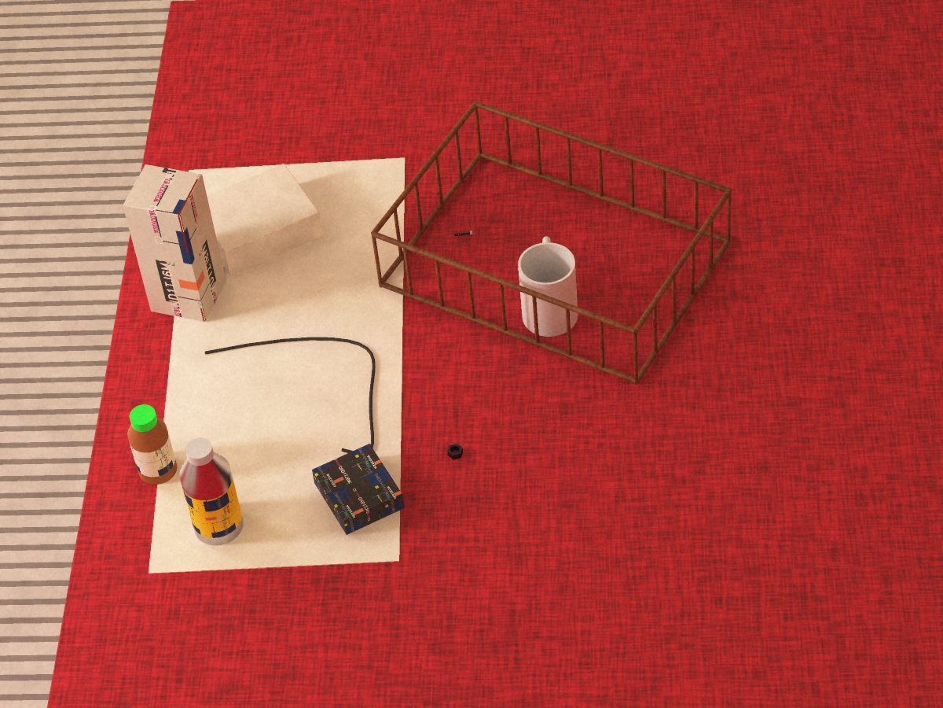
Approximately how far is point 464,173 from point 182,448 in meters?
0.548

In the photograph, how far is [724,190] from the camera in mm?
2825

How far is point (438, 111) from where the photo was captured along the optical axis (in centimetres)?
309.5

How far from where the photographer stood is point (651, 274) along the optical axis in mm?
2875

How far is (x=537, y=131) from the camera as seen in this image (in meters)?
2.931

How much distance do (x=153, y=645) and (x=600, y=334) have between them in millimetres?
636

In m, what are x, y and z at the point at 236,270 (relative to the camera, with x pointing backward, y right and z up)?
(-2.920, -0.299, 0.106)

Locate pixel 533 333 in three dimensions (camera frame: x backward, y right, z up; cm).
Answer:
(-282.4, 7.7, 2.6)

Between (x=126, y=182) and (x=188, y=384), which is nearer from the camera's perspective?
(x=188, y=384)

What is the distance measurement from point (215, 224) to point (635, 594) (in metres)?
0.758

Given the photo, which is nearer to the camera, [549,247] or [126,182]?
[549,247]

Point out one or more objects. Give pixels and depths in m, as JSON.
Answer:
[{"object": "mug", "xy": [551, 280], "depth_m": 2.838}, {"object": "nut", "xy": [455, 448], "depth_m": 2.713}]

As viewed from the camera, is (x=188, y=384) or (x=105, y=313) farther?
(x=105, y=313)

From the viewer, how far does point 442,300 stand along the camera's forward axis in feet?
9.331

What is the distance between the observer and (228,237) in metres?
2.905

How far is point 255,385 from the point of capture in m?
2.802

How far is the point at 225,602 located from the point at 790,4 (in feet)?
3.954

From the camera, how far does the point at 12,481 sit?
383.9cm
